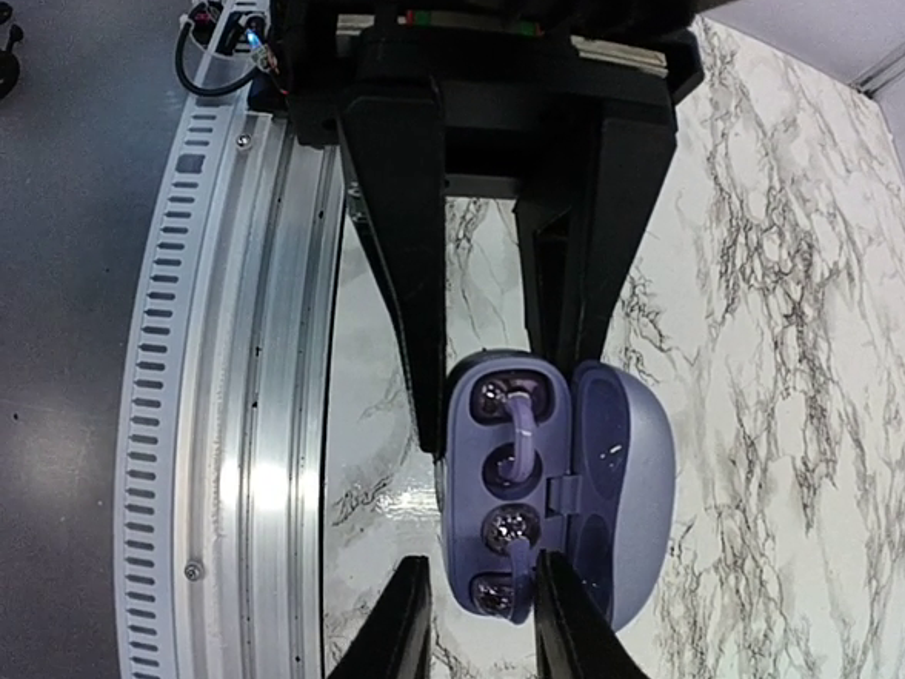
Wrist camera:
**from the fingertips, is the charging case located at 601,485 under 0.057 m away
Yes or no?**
Yes.

